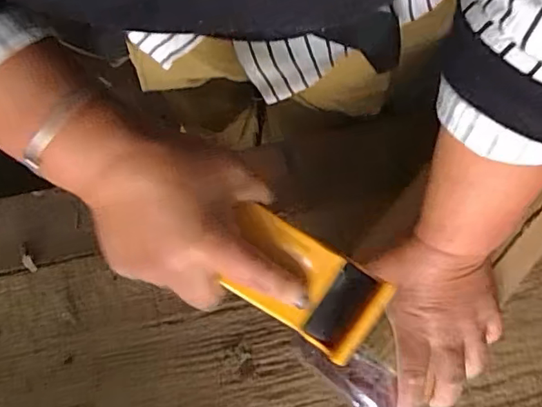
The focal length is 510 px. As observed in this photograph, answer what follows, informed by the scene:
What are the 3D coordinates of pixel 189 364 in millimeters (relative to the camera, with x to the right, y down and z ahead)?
(-88, 170, 526)

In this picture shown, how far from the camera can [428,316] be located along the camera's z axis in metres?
0.40

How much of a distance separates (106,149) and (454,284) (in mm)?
274

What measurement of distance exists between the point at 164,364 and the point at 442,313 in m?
0.28

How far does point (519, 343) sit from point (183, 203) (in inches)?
17.28

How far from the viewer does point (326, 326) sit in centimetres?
35.8

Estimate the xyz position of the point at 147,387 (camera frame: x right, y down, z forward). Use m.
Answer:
(-0.130, 0.190, 0.513)

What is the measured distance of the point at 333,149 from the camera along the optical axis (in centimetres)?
64.2

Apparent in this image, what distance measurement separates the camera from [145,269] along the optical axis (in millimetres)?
291

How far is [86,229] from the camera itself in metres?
0.56

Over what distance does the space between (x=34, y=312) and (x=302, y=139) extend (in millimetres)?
370

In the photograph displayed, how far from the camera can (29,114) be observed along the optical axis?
25.8 centimetres

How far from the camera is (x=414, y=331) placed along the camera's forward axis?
1.335 feet

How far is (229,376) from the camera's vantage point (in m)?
0.52

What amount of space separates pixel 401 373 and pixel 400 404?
0.03m

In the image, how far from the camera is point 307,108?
636mm

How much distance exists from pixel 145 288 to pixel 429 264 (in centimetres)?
29.8

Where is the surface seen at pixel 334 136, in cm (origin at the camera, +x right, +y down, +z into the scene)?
(7.3, -8.1, 64.0)
